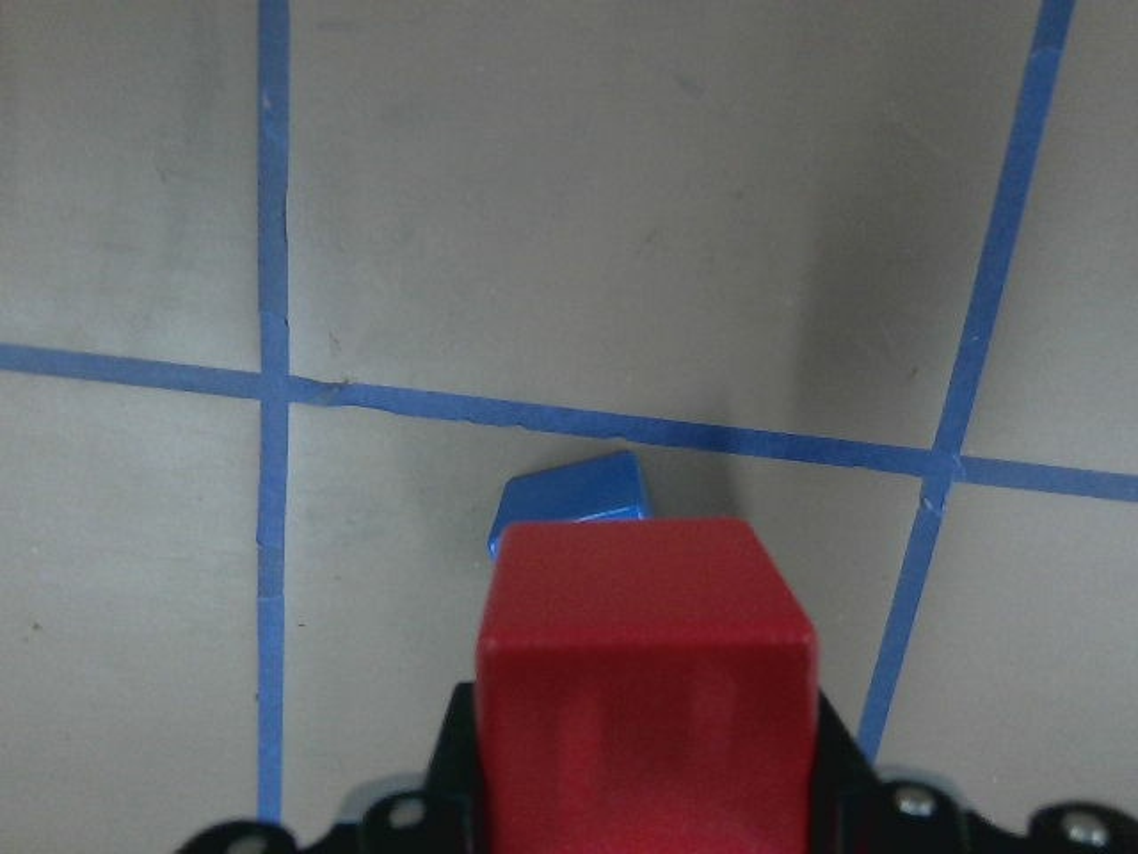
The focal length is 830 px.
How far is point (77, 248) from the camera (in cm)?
27.6
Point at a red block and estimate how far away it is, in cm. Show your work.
Position in the image: (646, 685)
Opposite edges: (477, 686), (817, 686)
Apparent span = 817 - 477 = 340 px
Real span ≈ 4.9 cm
Depth = focal length · real span / apparent span = 830 · 4.9 / 340 = 12.0 cm
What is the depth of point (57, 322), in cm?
28.5
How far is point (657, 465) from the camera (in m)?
0.294
